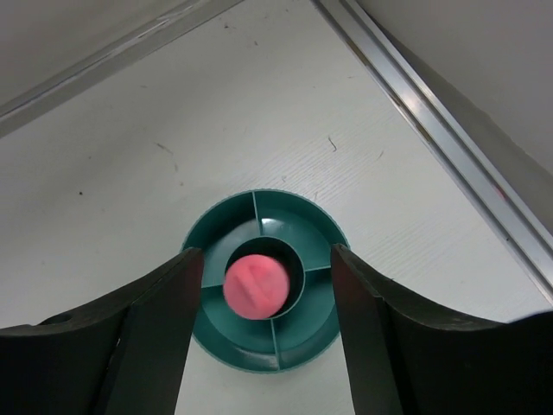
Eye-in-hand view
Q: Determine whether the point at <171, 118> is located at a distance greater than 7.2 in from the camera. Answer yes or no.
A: Yes
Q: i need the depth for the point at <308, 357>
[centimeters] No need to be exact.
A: ~30 cm
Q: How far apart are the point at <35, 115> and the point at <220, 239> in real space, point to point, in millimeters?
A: ~292 mm
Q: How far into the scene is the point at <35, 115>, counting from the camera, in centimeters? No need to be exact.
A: ~41 cm
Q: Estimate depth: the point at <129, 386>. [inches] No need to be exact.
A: ~3 in
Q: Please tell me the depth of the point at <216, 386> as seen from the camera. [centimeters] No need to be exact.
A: ~35 cm
